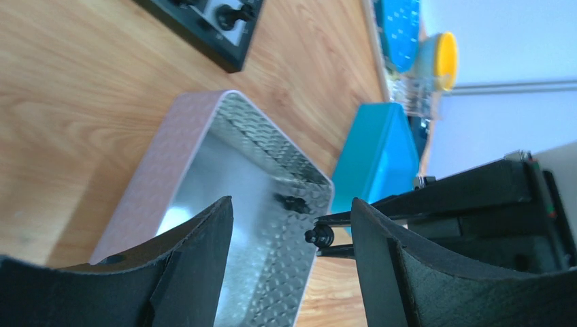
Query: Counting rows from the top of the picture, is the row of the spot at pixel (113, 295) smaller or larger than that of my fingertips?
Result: larger
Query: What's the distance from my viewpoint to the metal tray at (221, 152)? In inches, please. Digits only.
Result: 9.5
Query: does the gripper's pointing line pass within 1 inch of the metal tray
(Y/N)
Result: N
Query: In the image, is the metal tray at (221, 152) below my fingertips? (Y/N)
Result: N
